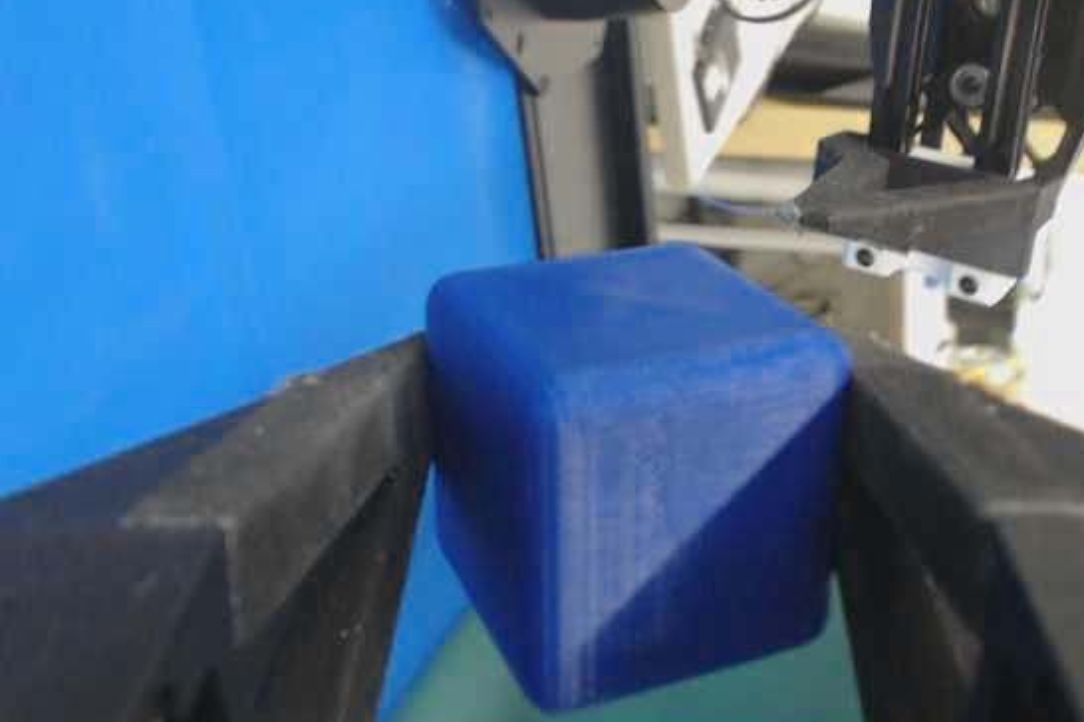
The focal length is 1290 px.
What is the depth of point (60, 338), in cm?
43.5
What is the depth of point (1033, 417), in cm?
11.6
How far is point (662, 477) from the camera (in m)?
0.129
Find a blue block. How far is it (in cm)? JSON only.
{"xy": [638, 409], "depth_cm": 12.5}
